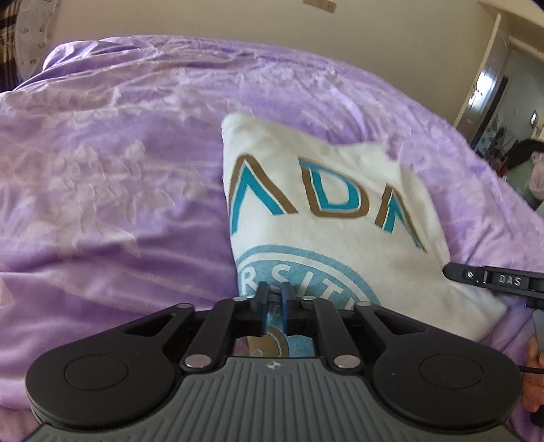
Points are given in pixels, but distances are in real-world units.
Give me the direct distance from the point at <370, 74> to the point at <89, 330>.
Approximately 1.204 m.
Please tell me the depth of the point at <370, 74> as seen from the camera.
Approximately 0.905 m.
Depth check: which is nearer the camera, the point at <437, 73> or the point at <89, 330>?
The point at <89, 330>.
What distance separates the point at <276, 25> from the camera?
Approximately 1.321 m.
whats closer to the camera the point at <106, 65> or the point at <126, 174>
The point at <126, 174>.
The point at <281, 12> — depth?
Approximately 1.258 m.
